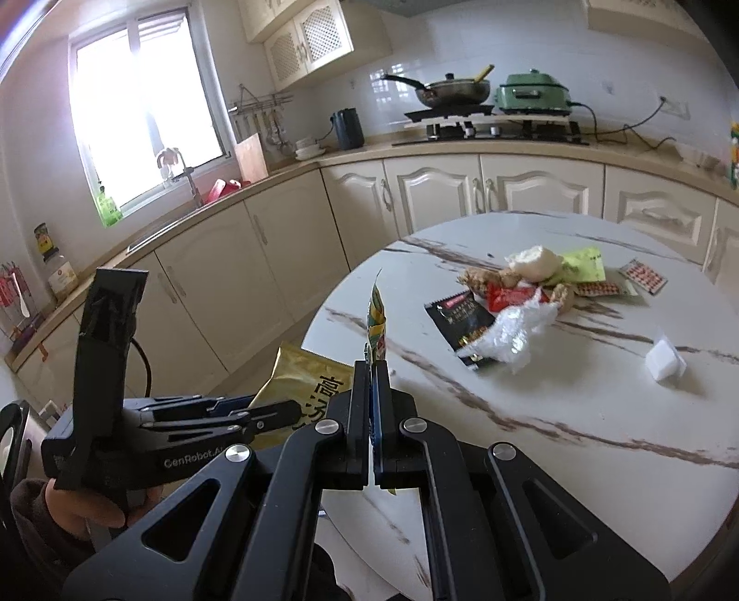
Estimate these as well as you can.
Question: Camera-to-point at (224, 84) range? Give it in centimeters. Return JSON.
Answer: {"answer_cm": 126.4}

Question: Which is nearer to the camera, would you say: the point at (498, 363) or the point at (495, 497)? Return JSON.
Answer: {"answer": "point at (495, 497)"}

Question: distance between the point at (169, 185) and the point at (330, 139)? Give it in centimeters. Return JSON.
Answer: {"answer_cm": 112.9}

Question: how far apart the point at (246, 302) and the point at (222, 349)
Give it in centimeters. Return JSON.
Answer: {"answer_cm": 24.1}

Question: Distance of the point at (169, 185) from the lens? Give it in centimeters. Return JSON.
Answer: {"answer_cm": 120.6}

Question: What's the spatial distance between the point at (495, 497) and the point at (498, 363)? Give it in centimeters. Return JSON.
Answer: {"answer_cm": 16.8}

